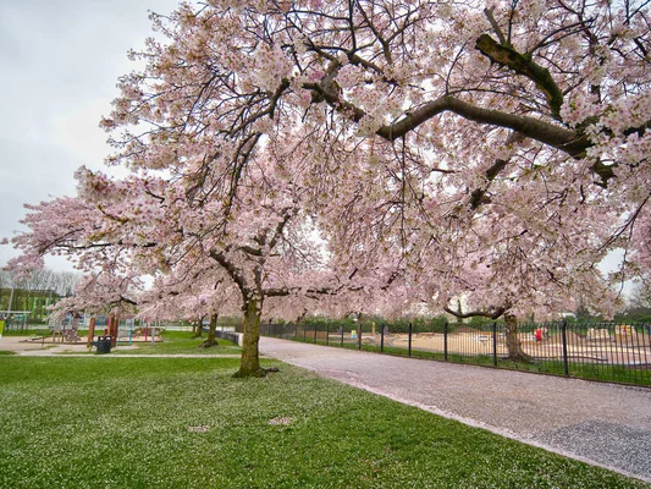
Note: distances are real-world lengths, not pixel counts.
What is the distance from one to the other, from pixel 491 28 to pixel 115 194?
4.81m

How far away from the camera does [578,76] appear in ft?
16.6

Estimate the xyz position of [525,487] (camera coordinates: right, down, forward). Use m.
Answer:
(1.92, 2.33, 3.40)

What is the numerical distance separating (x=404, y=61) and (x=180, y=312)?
2321 centimetres

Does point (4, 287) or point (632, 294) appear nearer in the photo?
point (632, 294)

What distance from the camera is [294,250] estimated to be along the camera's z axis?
12.7 metres

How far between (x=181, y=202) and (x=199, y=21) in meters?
2.47

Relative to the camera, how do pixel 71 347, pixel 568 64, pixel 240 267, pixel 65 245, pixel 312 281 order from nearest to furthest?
pixel 568 64 → pixel 65 245 → pixel 240 267 → pixel 312 281 → pixel 71 347

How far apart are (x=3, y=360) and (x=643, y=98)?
21.6 m

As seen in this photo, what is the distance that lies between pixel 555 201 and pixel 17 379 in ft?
47.0

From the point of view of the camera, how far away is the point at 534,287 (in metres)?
6.21

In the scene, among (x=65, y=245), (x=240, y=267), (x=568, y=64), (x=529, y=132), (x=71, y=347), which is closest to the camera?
(x=529, y=132)

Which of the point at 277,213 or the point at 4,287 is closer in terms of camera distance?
the point at 277,213

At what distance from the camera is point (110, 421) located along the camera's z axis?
6.18 metres

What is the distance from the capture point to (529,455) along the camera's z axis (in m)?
4.17

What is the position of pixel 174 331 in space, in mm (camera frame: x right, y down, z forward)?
(-23139, 13389, 56532)

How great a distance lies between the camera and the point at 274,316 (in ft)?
55.2

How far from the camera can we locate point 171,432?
5.43m

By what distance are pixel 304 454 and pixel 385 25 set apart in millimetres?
6868

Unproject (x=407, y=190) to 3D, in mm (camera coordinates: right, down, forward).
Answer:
(1166, -771, 5098)

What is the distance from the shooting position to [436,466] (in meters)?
3.92

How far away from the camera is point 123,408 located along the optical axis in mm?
7081
